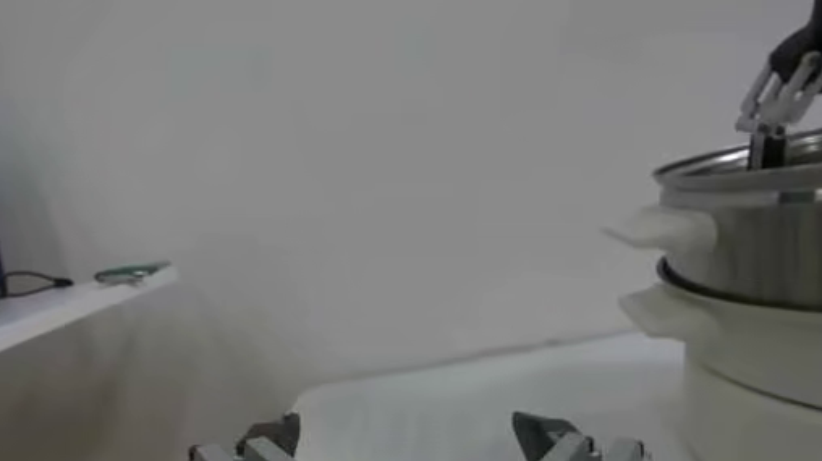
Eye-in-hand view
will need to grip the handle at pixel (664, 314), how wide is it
Roughly 3.1 centimetres

